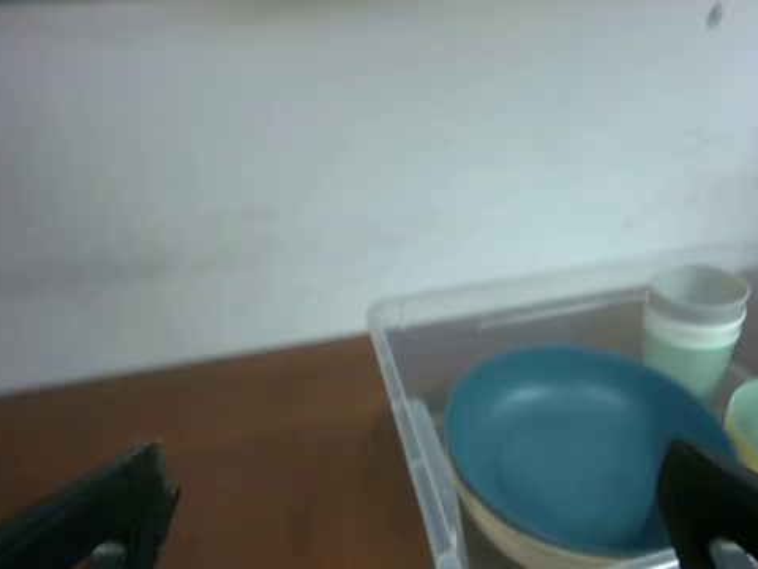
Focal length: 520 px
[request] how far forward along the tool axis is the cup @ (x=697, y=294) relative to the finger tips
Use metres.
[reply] 0.323 metres forward.
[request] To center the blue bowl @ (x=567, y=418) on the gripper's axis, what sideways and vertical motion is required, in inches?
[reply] Move 5.0 inches to the right and 8.7 inches down.
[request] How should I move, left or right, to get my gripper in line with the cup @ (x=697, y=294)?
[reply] Confirmed: right.
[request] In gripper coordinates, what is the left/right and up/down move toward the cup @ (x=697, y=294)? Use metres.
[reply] Aligning the claw with the cup @ (x=697, y=294) in the tool frame takes 0.240 metres to the right and 0.129 metres down.
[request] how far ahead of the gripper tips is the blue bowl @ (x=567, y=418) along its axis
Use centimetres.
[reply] Around 27.2 centimetres forward.
